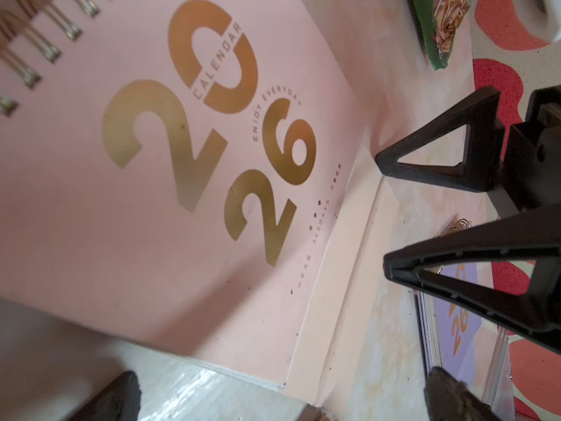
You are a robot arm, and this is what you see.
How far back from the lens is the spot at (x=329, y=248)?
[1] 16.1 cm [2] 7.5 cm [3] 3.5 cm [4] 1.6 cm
1

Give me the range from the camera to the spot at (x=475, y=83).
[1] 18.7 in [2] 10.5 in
1

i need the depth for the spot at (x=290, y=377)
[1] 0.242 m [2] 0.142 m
2

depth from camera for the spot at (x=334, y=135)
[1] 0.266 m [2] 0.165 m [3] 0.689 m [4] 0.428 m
2

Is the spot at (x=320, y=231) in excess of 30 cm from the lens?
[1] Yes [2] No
2

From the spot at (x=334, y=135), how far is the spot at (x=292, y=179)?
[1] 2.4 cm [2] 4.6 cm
2

